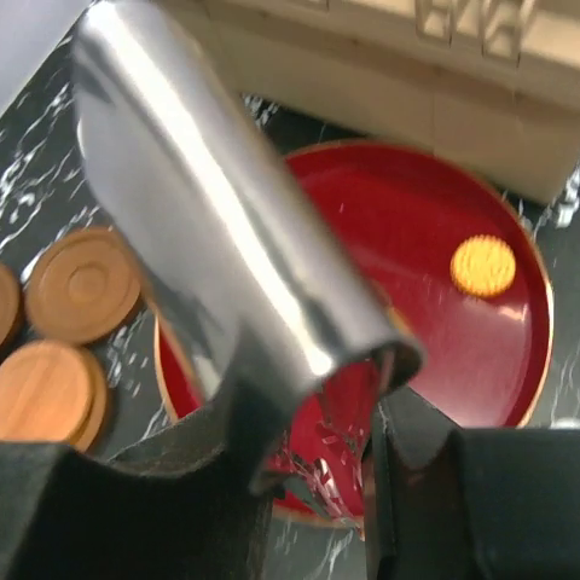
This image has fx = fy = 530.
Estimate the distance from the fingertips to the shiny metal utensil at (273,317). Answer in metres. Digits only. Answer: 0.070
